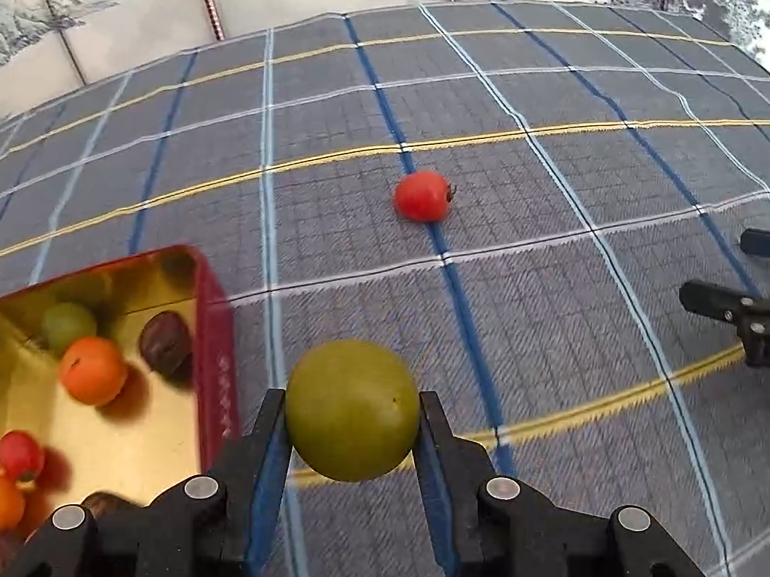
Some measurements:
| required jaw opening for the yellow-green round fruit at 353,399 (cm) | 3.2 |
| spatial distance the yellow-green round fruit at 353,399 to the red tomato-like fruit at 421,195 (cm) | 18.2 |
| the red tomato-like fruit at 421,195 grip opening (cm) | 3.3 |
